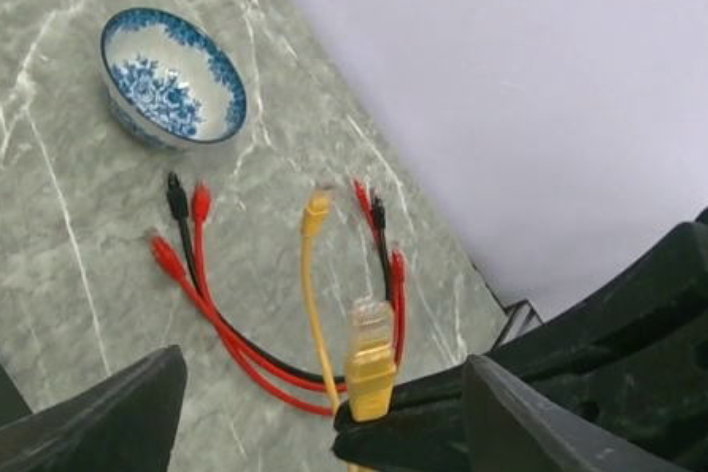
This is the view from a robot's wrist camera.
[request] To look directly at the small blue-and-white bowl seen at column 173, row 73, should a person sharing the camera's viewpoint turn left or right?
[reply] left
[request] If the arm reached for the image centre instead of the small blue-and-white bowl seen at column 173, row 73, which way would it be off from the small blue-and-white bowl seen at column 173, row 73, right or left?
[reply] right
